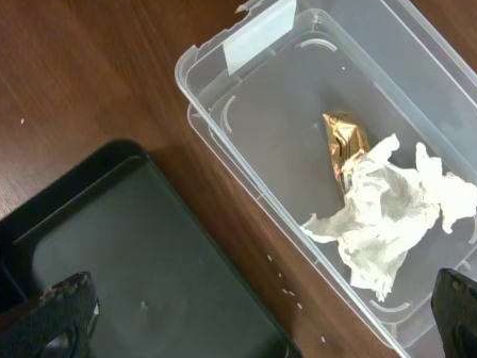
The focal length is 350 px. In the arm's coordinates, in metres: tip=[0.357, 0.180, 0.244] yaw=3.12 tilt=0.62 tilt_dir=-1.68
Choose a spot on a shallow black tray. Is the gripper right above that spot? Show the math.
Shallow black tray: pixel (108, 224)
Spot straight below the gripper: (249, 240)
Offset right in the image ~ -0.137 m
Offset up in the image ~ 0.013 m
Image right, in the arm's axes = (cos(yaw), sin(yaw)) = (cos(3.12), sin(3.12)) = (-1.000, 0.022)
Image up, in the arm's axes = (-sin(yaw), cos(yaw)) = (-0.022, -1.000)
Move = offset right * image right + offset up * image up = -0.137 * (-1.000, 0.022) + 0.013 * (-0.022, -1.000) = (0.137, -0.016) m
New position = tip + move = (0.357, 0.180) + (0.137, -0.016) = (0.494, 0.164) m
Distance to move = sqrt(0.137**2 + (-0.016)**2) = 0.138 m
Lined up (within 0.02 m)? 0.138 >= 0.02, so no
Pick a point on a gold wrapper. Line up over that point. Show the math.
Gold wrapper: pixel (346, 133)
Spot straight below the gripper: (249, 240)
Offset right in the image ~ 0.091 m
Offset up in the image ~ 0.103 m
Image right, in the arm's axes = (cos(yaw), sin(yaw)) = (cos(3.12), sin(3.12)) = (-1.000, 0.022)
Image up, in the arm's axes = (-sin(yaw), cos(yaw)) = (-0.022, -1.000)
Move = offset right * image right + offset up * image up = 0.091 * (-1.000, 0.022) + 0.103 * (-0.022, -1.000) = (-0.093, -0.101) m
New position = tip + move = (0.357, 0.180) + (-0.093, -0.101) = (0.264, 0.079) m
Distance to move = sqrt((-0.093)**2 + (-0.101)**2) = 0.137 m
Lined up already (within 0.02 m)? 0.137 >= 0.02, so no
